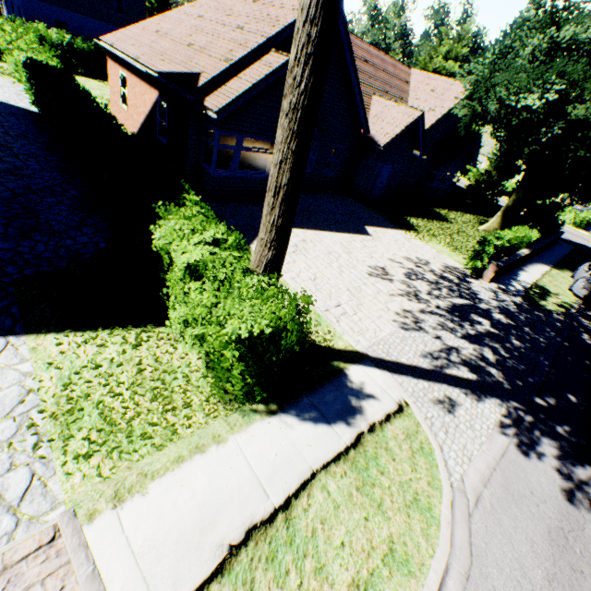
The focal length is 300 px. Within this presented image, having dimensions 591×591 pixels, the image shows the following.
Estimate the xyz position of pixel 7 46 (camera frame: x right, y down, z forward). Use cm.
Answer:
(-1505, -1302, 1546)

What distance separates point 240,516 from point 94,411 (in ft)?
8.88

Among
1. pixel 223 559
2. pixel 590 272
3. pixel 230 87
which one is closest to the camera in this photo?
pixel 223 559

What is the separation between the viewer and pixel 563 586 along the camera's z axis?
15.0 feet

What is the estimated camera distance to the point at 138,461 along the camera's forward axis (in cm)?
427

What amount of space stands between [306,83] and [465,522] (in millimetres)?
7075

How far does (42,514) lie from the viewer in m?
3.56

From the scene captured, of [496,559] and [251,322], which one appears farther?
[496,559]

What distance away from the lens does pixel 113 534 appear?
3.55 metres

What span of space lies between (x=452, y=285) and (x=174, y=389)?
11403 mm

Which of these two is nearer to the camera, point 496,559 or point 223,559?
point 223,559

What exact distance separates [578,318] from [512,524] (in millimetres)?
12845

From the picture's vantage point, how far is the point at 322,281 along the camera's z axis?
31.7 ft

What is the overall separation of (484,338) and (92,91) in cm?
2783

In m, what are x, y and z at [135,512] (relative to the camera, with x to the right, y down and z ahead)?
(-2.04, 2.76, 3.75)

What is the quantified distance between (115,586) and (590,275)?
863 inches

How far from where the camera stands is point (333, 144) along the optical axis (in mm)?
16250

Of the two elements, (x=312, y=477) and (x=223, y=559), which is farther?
(x=312, y=477)

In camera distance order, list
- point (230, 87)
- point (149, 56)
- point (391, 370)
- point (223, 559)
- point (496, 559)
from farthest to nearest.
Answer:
point (149, 56), point (230, 87), point (391, 370), point (496, 559), point (223, 559)

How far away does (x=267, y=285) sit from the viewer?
4.78 metres

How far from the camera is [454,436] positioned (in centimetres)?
623

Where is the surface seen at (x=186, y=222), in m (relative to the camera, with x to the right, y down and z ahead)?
(-2.16, -1.45, 5.84)

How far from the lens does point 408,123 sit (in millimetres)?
16453
